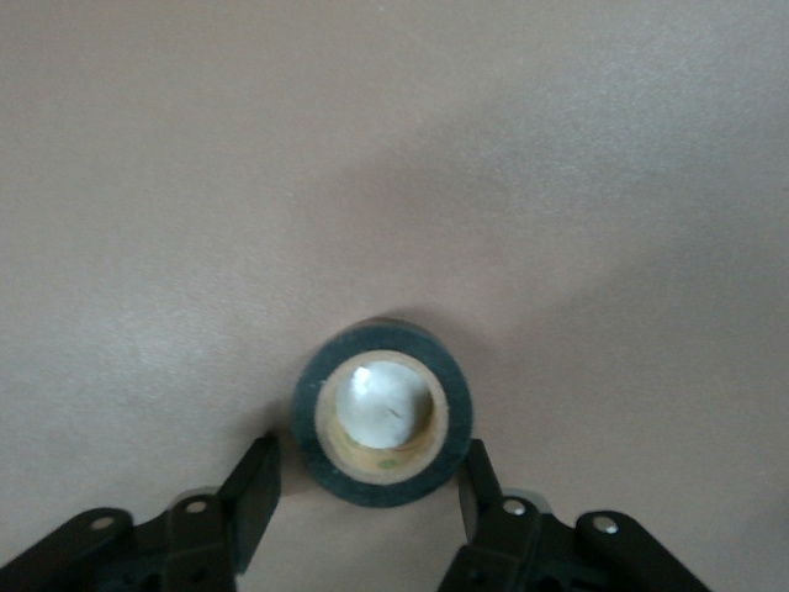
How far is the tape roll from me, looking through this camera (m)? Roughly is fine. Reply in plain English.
0.15 m, roughly.
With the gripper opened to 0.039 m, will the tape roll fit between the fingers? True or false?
False.
